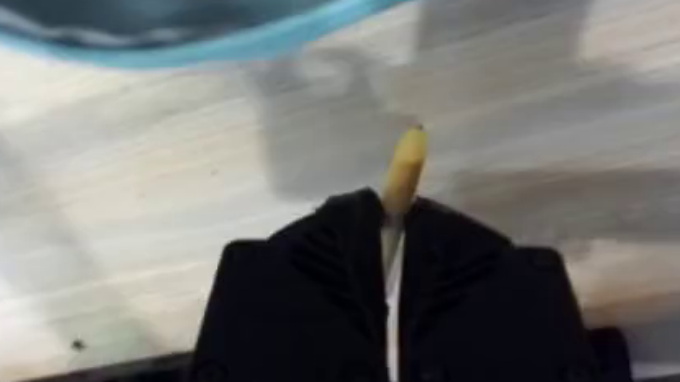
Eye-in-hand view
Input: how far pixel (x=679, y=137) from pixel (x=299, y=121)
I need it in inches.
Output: Approximately 6.1 inches.
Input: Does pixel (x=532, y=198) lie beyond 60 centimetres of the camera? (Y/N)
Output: N.
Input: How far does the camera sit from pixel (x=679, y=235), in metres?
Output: About 0.252 metres from the camera.
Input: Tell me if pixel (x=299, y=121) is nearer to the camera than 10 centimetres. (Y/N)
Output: N.
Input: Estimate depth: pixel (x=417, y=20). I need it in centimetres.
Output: 22.2 centimetres.
